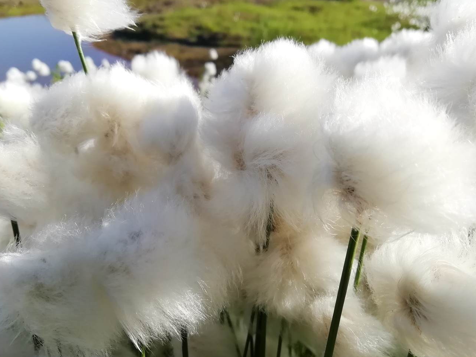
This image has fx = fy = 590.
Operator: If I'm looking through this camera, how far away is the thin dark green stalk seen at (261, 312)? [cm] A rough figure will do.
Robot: 17 centimetres or so.
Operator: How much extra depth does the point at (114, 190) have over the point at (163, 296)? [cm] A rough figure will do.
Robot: 4 centimetres, approximately.
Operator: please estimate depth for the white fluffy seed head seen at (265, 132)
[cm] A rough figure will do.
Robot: 13 centimetres.
